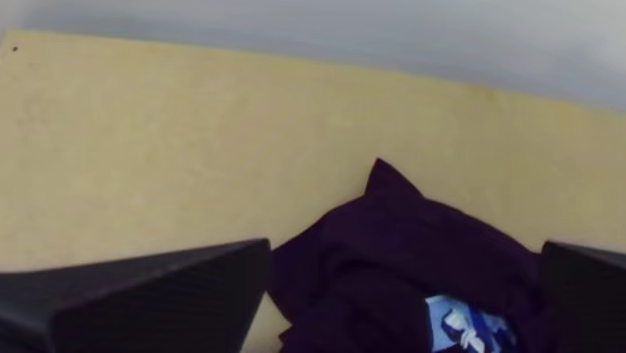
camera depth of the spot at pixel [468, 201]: 46.2cm
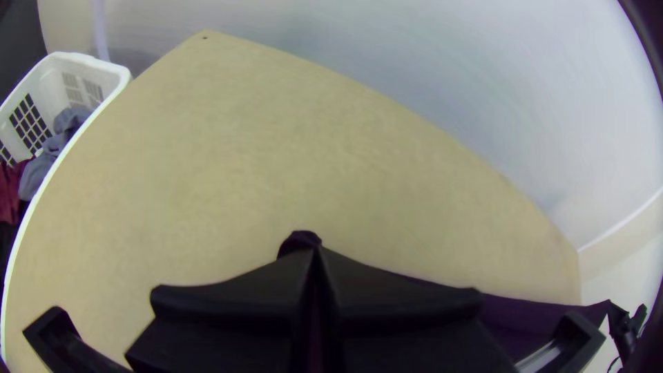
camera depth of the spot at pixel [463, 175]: 29.6cm
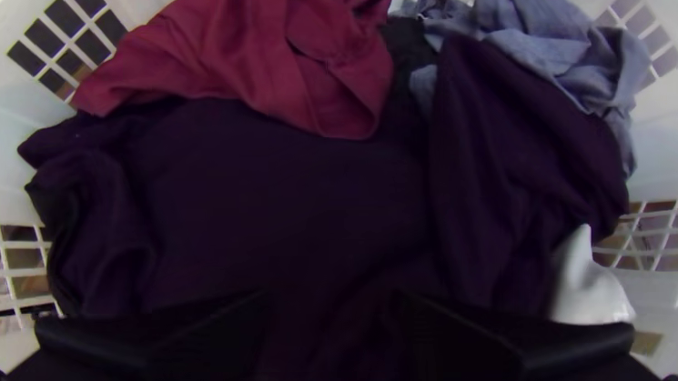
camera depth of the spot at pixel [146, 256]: 12.9cm
